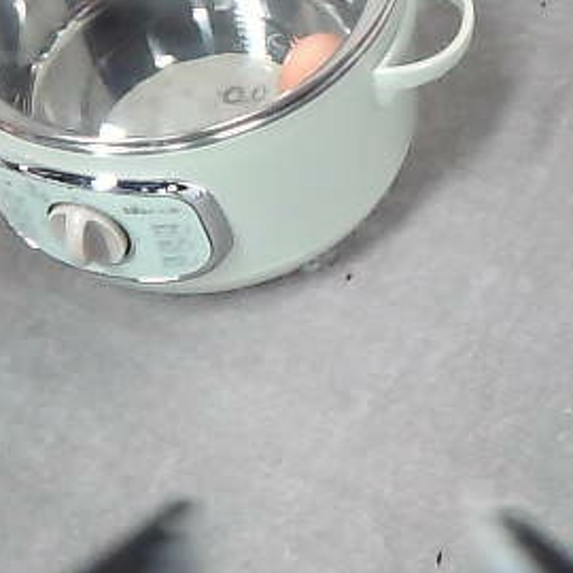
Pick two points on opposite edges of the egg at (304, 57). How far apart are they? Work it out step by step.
True size ≈ 3.9 cm
Opposite edges: (278, 84), (330, 31)
Size in pixels = sqrt((330 - 278)^2 + (84 - 31)^2) = 74 px
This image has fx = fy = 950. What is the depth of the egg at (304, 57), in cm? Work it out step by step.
Depth = focal length * true size / size in pixels = 950 * 3.9 / 74 = 50.1 cm
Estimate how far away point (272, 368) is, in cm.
50.2
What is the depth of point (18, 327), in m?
0.52
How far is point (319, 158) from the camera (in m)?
0.45
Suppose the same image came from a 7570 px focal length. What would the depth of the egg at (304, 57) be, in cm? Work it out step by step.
Depth = focal length * true size / size in pixels = 7570 * 3.9 / 74 = 399.0 cm
